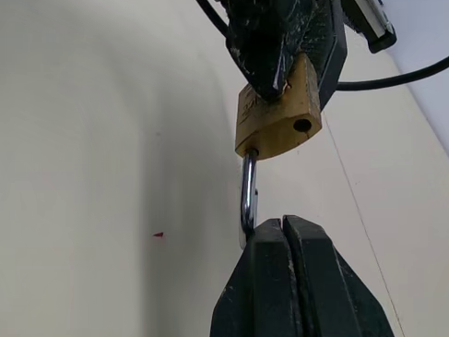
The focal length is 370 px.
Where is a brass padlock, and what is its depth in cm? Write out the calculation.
Pixel: (272, 128)
Edges: (235, 137), (317, 89)
Span in pixels = √((317 − 235)² + (137 − 89)²) = 95 px
Actual span ≈ 3.0 cm
Distance = focal length × actual span ÷ span in pixels = 370 × 3.0 ÷ 95 = 11.7 cm
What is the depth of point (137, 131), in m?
0.218
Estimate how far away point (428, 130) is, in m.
0.612
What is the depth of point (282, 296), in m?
0.065
